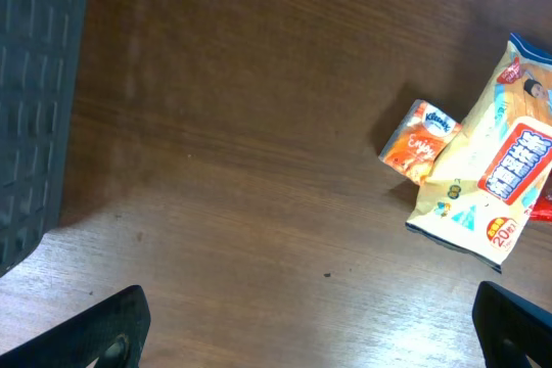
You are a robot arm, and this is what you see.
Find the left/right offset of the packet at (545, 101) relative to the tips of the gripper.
Right: 8.7 inches
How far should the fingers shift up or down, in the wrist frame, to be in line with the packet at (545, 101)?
Up: 0.2 inches
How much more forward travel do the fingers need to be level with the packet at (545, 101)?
9.7 inches
